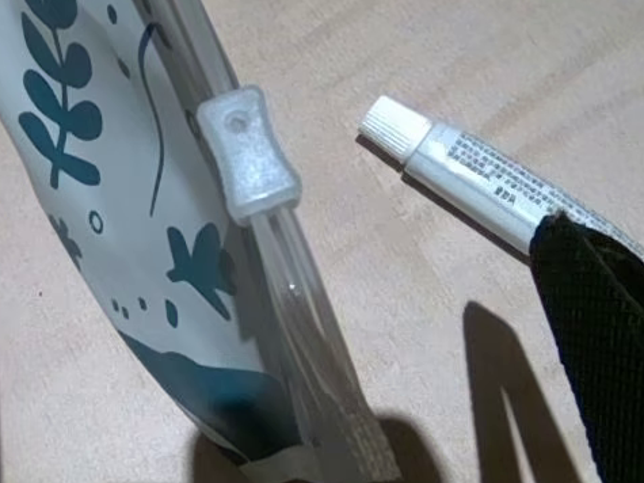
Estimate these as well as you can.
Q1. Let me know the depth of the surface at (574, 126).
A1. Roughly 20.4cm.

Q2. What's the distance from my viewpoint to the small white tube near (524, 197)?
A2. Looks like 18.7cm.

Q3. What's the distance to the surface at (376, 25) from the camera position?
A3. 20.8cm from the camera.

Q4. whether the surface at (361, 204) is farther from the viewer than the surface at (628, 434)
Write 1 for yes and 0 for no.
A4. 1

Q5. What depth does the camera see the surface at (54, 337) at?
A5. 18.1cm or so.

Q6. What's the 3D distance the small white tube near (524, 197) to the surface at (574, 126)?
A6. Best guess: 2.7cm.

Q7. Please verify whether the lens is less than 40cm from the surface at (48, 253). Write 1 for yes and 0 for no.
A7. 1

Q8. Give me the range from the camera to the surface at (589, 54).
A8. The camera is 21.0cm from the surface at (589, 54).

